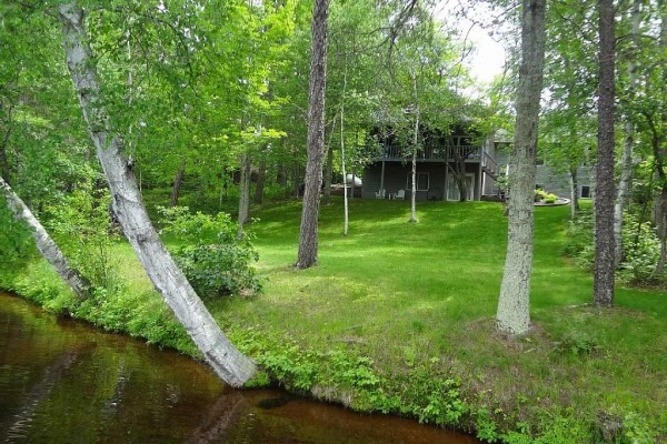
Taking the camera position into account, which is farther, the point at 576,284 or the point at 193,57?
the point at 576,284

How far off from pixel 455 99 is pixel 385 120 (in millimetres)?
5409

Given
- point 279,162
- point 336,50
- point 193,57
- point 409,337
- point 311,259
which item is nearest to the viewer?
point 193,57

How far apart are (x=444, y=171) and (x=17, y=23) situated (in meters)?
31.6

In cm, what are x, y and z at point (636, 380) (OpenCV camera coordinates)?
(448, 234, 707)

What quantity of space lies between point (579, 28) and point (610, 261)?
492 cm

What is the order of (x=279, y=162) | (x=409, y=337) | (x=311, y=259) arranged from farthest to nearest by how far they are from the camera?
(x=279, y=162) → (x=311, y=259) → (x=409, y=337)

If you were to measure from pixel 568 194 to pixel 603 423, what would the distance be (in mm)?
35267

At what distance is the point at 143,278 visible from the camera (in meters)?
13.2

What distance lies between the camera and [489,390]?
23.4 ft

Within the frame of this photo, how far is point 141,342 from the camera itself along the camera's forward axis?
10.5 meters

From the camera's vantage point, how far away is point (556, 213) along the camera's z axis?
26.9m

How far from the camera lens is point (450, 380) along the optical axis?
7.35 m

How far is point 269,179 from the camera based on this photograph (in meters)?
41.4

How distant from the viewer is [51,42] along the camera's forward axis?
6.99 meters

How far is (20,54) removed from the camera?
664 cm

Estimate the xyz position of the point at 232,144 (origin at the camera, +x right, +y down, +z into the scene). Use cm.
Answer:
(-415, -319, 1973)

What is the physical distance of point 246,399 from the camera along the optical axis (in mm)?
7734

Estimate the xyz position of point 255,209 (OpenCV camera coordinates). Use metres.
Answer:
(-5.19, -0.85, 31.66)

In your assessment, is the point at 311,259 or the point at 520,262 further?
the point at 311,259

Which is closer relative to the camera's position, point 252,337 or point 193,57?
point 193,57

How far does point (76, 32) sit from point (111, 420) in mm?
5292

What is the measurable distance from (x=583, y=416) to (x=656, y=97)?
715 centimetres
